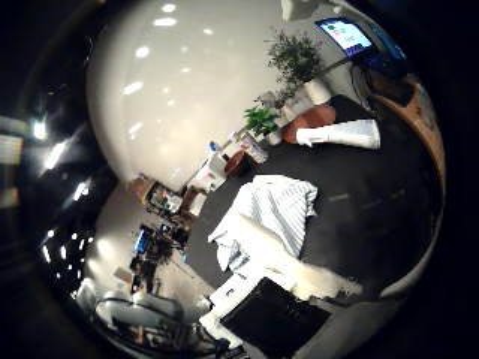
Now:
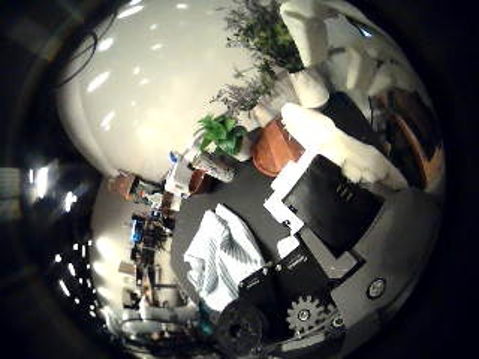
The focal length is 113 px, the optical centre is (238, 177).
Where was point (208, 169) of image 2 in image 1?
[250, 146]
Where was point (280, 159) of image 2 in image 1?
hidden
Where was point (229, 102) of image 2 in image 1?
[267, 101]
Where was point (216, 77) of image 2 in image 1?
[255, 88]
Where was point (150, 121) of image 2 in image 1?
[192, 121]
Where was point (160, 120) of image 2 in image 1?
[202, 120]
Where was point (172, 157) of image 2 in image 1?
[212, 146]
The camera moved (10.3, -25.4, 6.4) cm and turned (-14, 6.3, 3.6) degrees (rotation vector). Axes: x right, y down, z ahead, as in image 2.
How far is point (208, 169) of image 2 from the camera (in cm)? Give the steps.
In image 1: (250, 146)
Lens distortion: small
Without the rotation = (250, 146) rotated by (14, -6.3, -3.6) degrees = (235, 113)
Disparity in y = 113 - 169 = -56 px
Pixels from centre = 113 - 177 = -64 px
Depth = (focal length * move down - pixels from centre * move ahead) / disparity = (113 * (-25.4) - (-64) * 6.4) / (-56) = (-2870.2 - (-409.6)) / (-56) = -2460.6 / (-56) = 43.9 cm
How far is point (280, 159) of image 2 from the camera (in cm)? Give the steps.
In image 1: hidden, so can't triangulate
Depth by eye: about 31.1 cm
